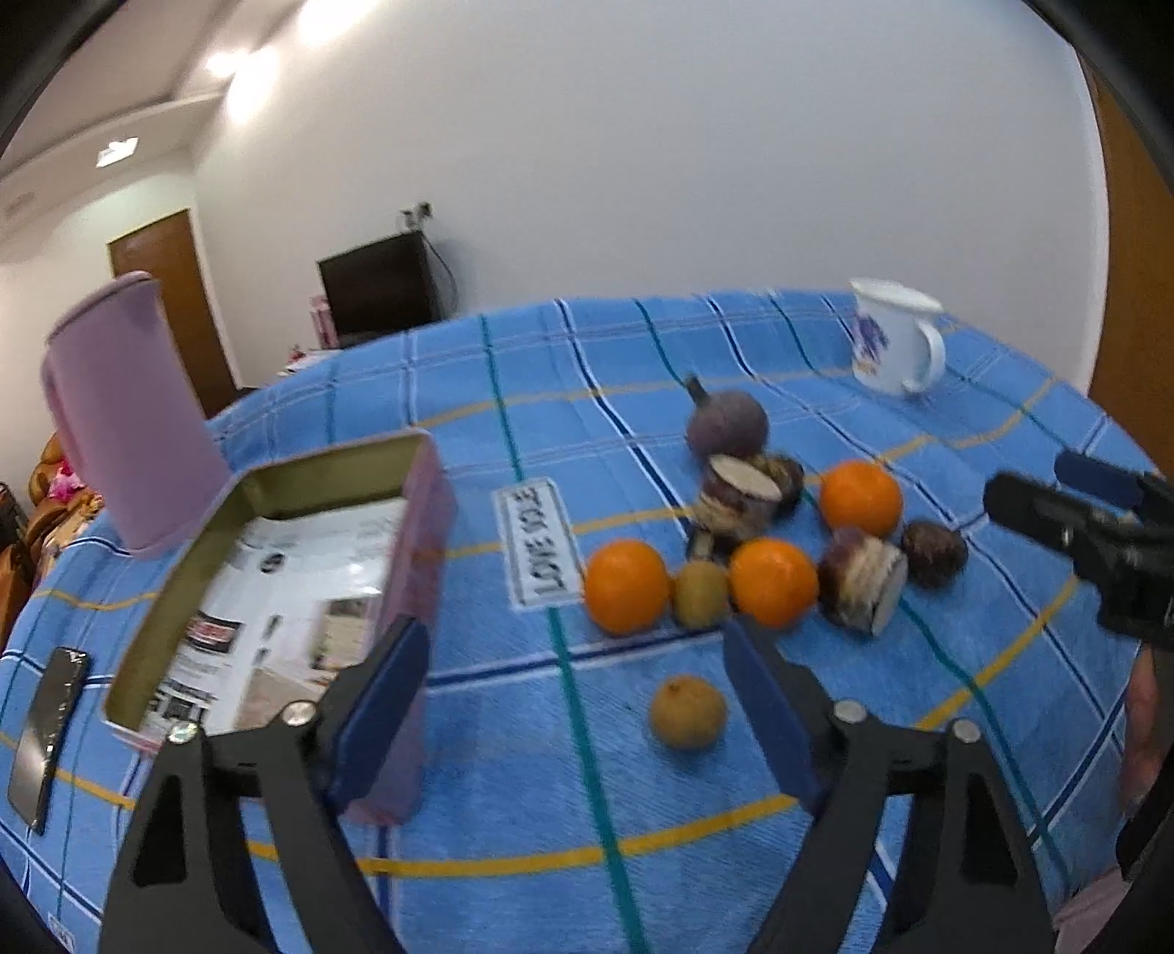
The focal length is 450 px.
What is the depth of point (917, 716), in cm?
12.0
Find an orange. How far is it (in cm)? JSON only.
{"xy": [772, 574], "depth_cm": 16.0}
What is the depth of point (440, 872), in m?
0.104
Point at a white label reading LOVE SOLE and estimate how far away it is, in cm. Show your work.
Position in the image: (544, 564)
Opposite edges: (503, 549), (574, 537)
Size in the image = √((574 - 503)² + (549 - 537)²) = 72 px
True size ≈ 3.7 cm
Distance = focal length × true size / size in the image = 450 × 3.7 / 72 = 23.1 cm
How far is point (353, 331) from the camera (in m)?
1.907
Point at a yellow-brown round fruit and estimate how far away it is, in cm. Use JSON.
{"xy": [687, 717], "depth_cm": 12.9}
